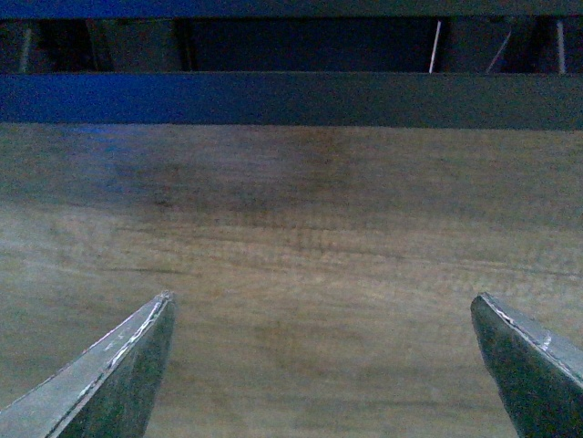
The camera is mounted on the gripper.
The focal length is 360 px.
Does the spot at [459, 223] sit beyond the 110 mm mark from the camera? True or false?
True
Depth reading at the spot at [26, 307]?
~263 mm
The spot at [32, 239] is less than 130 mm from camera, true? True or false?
False
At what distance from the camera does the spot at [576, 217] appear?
~197 mm
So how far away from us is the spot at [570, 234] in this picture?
~202 mm
